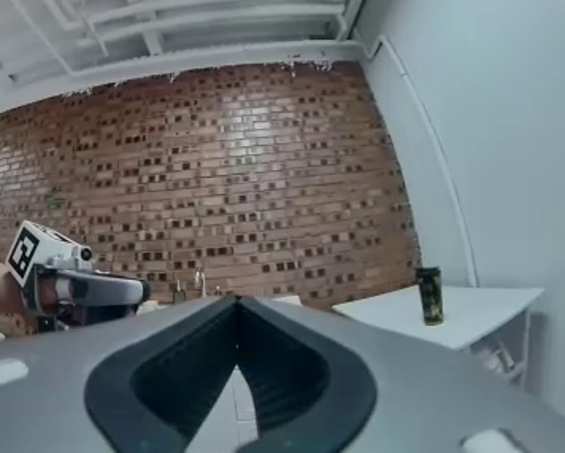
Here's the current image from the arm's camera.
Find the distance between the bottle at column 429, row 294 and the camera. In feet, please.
2.6
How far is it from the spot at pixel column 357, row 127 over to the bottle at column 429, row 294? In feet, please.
3.9
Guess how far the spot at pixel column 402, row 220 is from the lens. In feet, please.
5.0
